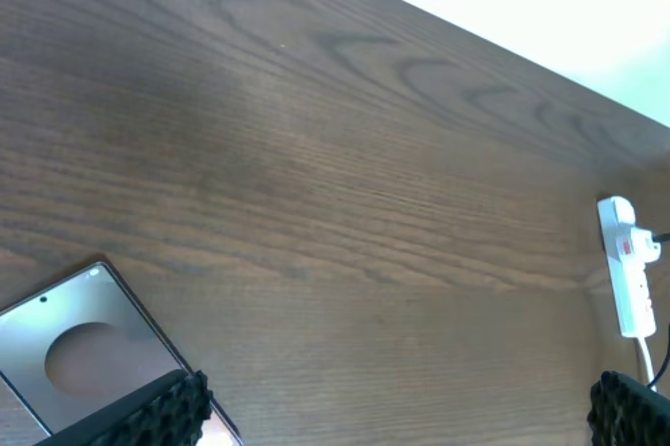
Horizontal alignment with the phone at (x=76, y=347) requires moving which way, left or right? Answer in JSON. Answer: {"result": "left"}
